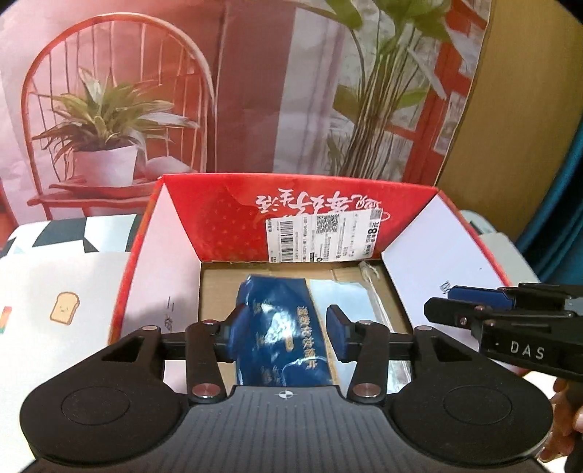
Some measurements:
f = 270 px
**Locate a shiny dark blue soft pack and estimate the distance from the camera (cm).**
(276, 302), 25 cm

